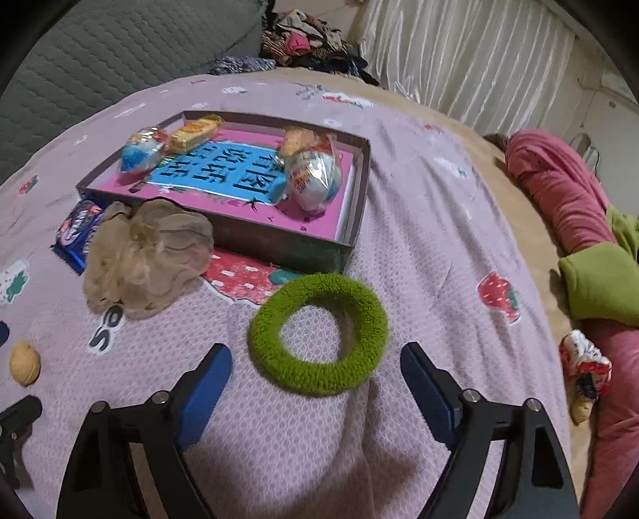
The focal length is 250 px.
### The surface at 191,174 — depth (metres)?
0.228 m.

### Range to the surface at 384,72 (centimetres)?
156.8 cm.

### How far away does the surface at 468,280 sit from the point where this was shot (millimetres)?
200 mm.

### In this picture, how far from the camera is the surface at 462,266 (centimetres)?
21.1 cm.

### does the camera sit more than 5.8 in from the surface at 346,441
Nope.

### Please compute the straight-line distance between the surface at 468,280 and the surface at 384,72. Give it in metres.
2.361 m.

